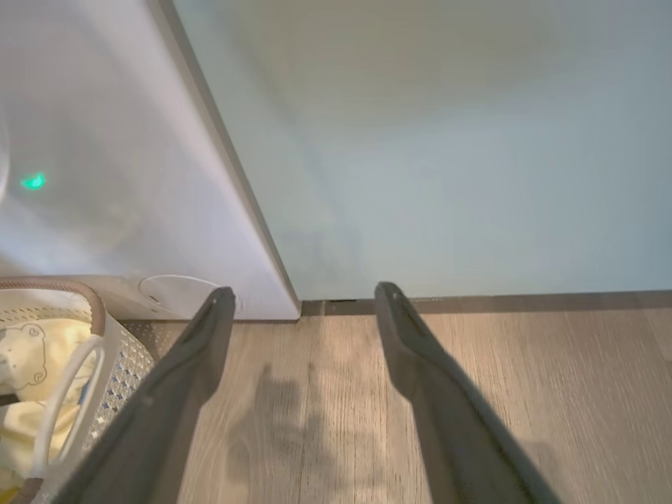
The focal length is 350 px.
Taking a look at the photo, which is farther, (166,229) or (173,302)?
(173,302)

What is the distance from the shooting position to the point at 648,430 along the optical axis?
33.4cm

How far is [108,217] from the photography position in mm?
242

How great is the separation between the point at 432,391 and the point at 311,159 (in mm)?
154

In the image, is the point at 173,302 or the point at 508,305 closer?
the point at 173,302

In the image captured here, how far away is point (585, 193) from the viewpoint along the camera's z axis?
8.65 inches

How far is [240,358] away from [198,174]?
276 millimetres

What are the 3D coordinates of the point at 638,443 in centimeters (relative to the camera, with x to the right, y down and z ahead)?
(28.7, 18.2, 32.9)

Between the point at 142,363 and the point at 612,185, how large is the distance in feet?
1.456

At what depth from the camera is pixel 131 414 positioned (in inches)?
2.35

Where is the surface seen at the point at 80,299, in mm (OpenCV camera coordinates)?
(-260, 49, 320)

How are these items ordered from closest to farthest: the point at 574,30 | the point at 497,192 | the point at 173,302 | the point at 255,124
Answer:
the point at 574,30 → the point at 255,124 → the point at 497,192 → the point at 173,302

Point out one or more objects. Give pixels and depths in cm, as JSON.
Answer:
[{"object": "pale teal cabinet", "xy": [489, 139], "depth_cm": 18.7}, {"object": "white washing machine", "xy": [69, 139], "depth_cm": 18.3}]

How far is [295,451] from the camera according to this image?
34.9cm

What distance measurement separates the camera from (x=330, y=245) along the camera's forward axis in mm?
269

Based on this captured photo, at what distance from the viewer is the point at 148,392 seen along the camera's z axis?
64 mm

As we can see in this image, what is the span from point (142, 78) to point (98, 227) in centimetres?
15.4

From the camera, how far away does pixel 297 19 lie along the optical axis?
0.136m
